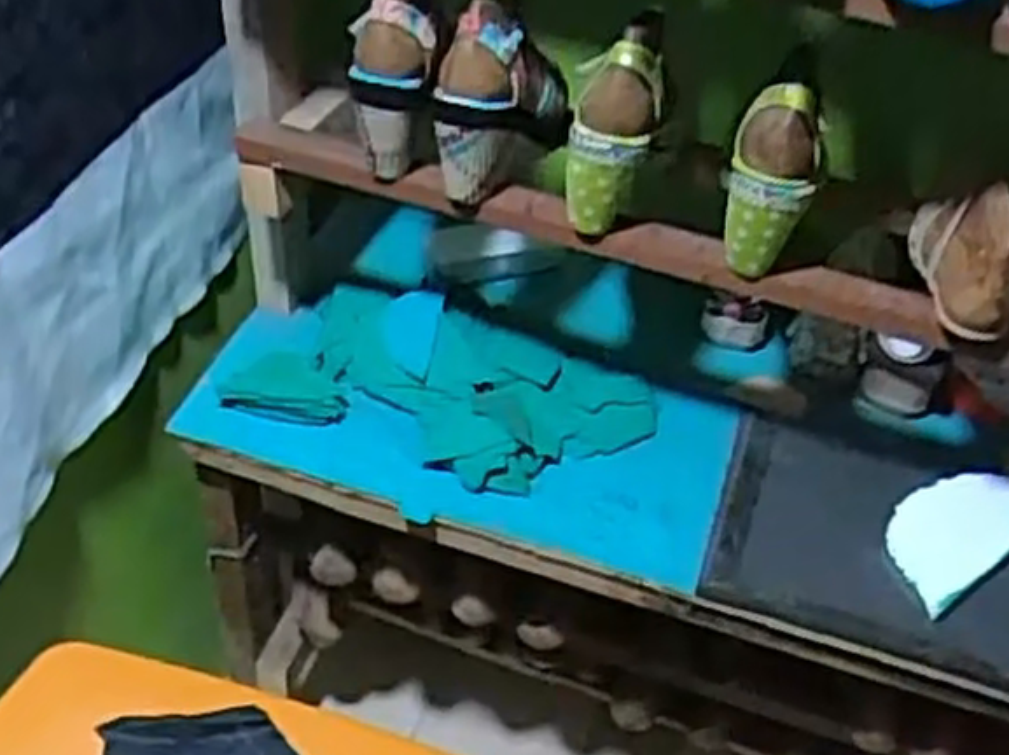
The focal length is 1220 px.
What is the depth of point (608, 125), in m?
0.921
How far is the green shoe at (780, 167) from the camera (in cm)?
93.9
